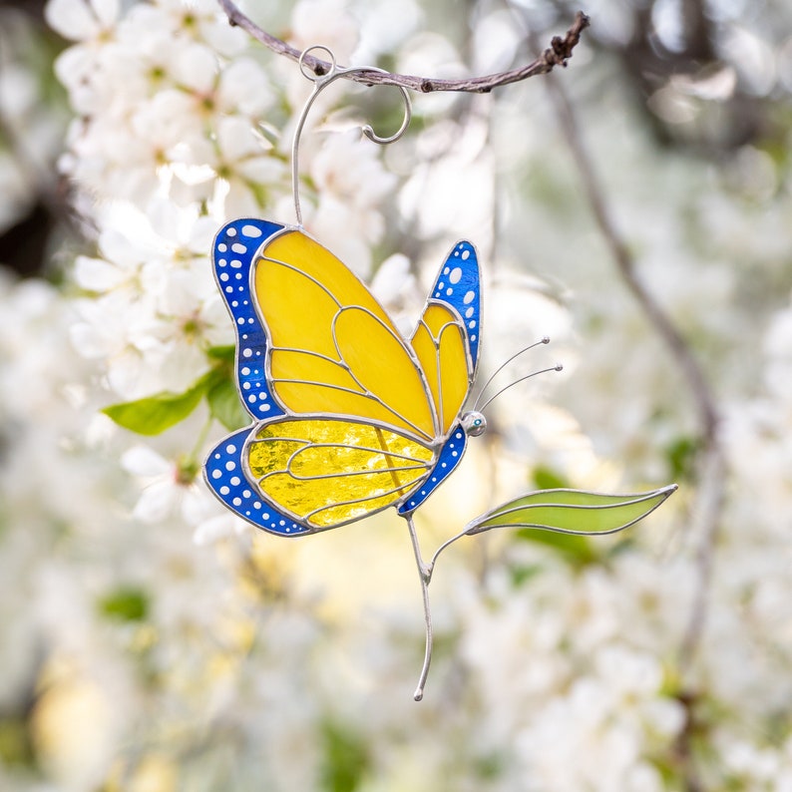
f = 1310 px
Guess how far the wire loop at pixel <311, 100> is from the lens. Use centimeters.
Roughly 52.2 centimeters

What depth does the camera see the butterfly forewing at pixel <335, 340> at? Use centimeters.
Roughly 51.2 centimeters

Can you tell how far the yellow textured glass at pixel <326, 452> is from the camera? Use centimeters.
Roughly 51.4 centimeters

